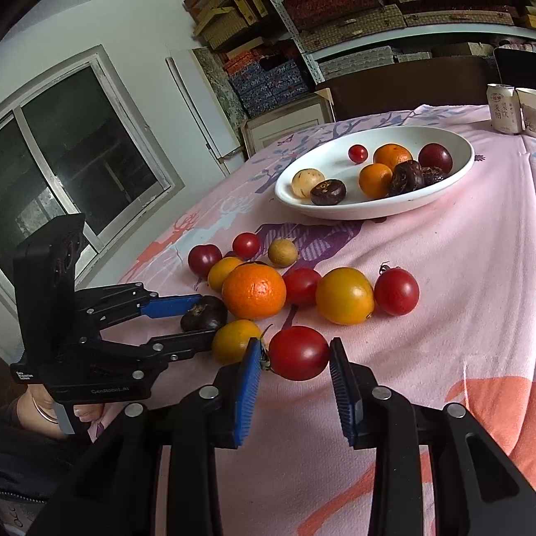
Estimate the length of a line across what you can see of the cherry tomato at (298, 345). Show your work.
Physical span ≈ 2.7 cm
Opposite edges: (298, 325), (298, 380)
Apparent span = 380 - 325 = 55 px
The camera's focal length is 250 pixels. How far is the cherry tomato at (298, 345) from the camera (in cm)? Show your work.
Depth = focal length · physical span / apparent span = 250 · 2.7 / 55 = 12.3 cm
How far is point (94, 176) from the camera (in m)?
0.983
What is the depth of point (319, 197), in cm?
26.0
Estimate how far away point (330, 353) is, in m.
0.113
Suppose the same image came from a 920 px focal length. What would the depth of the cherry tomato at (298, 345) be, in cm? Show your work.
Depth = focal length · physical span / apparent span = 920 · 2.7 / 55 = 45.2 cm
